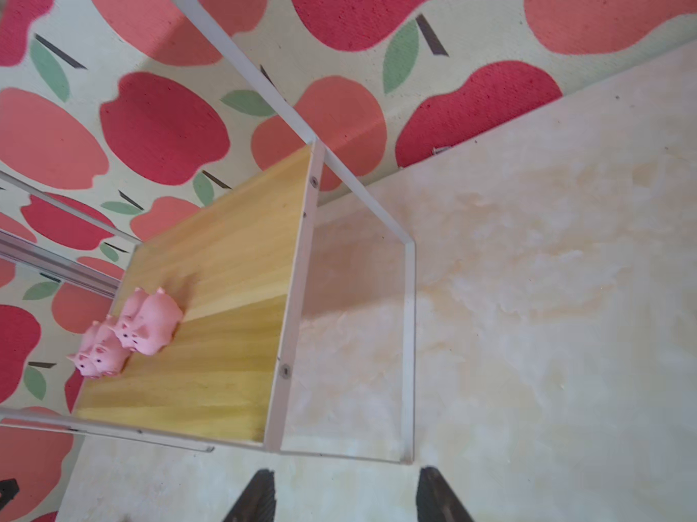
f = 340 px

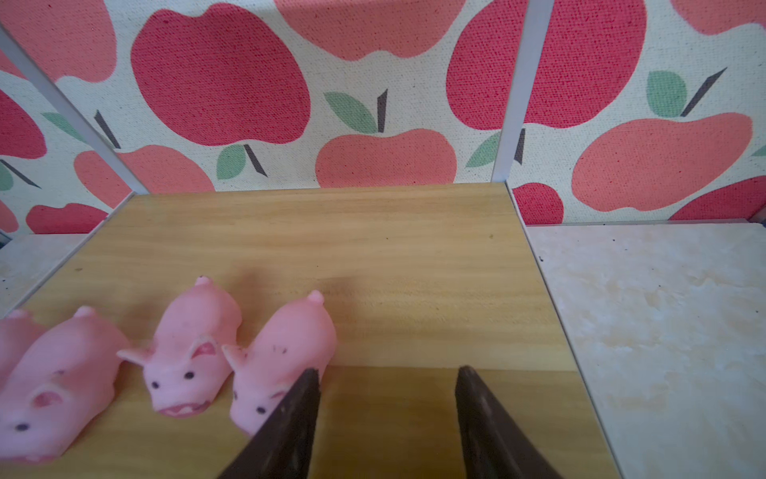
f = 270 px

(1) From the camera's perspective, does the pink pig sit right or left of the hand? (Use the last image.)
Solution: left
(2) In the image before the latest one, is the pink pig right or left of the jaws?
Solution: left
